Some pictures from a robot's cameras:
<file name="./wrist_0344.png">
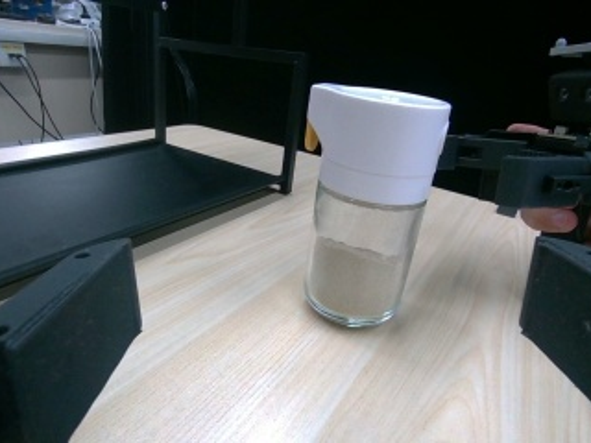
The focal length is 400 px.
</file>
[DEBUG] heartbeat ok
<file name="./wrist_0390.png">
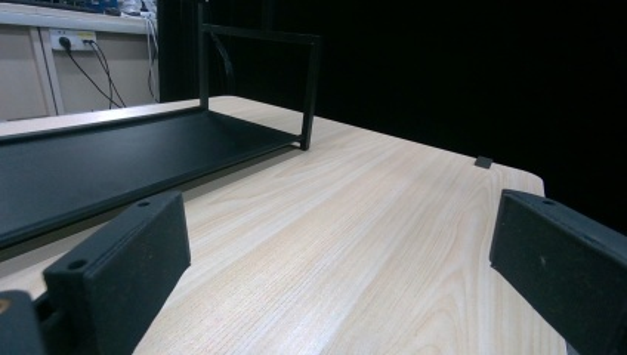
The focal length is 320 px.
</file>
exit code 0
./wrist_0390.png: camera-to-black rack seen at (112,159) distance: 317 millimetres
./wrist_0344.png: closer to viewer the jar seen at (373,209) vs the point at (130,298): the point at (130,298)
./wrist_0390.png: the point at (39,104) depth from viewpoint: 1325 millimetres
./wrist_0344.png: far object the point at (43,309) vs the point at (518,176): the point at (518,176)
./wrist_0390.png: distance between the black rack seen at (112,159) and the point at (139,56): 1547 millimetres
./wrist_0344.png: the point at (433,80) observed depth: 982 millimetres
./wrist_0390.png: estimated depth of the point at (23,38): 1222 millimetres
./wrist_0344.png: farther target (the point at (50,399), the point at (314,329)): the point at (314,329)
